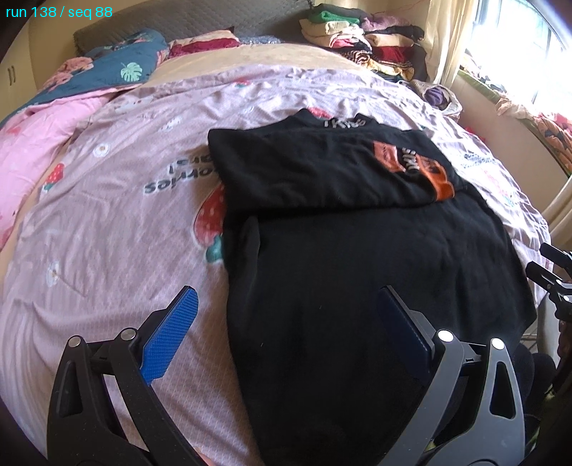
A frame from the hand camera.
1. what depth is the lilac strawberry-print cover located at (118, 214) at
21.1 cm
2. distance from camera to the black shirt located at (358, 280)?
17.7 cm
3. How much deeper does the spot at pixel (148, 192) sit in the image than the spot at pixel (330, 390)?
10.8 cm
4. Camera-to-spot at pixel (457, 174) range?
29.2 cm
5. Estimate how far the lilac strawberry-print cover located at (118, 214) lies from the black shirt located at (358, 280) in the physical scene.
27.3 cm
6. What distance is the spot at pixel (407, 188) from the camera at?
24.6 cm
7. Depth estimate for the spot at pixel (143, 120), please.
35.5 cm
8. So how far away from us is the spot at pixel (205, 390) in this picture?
12.3 cm
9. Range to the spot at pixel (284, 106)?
40.1 cm
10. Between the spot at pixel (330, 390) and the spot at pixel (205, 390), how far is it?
9.2 cm
